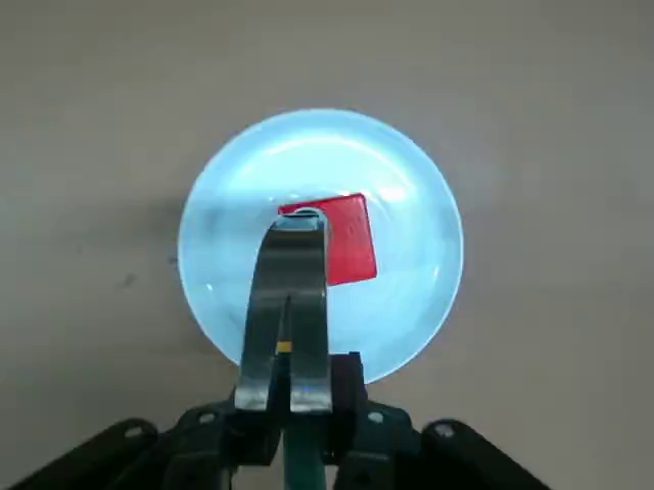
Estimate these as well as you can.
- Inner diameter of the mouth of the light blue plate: 179 mm
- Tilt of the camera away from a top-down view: 6°
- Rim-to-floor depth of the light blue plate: 15 mm
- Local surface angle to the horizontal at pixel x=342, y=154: 4°
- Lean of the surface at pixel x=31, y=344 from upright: 90°
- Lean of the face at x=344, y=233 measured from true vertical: 86°
